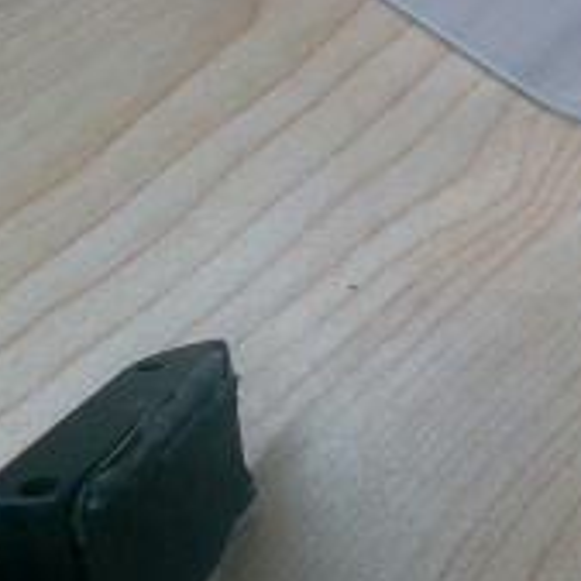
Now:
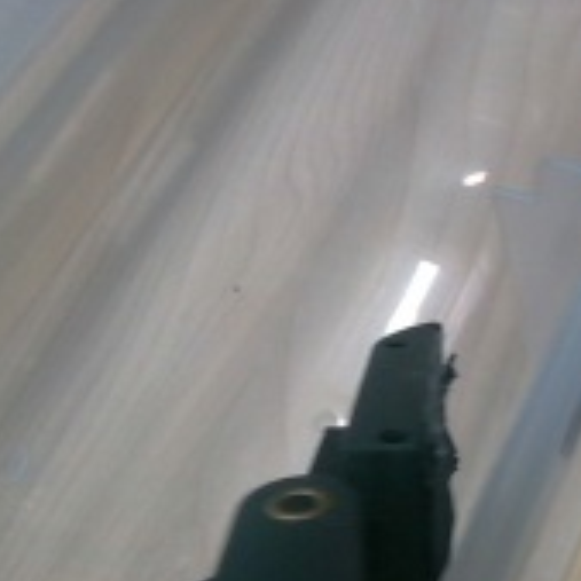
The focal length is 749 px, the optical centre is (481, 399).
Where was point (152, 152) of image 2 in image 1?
out of view
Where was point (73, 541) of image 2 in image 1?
out of view
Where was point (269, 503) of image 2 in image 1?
on the gripper
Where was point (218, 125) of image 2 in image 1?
out of view
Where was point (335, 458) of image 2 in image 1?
on the gripper
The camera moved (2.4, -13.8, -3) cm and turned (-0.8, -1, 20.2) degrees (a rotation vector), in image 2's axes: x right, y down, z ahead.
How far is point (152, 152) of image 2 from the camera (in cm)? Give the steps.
In image 1: out of view, so can't triangulate
Depth by eye ≈ 23.8 cm
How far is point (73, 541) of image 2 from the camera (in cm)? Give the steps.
In image 1: out of view, so can't triangulate
Depth by eye ≈ 19.1 cm
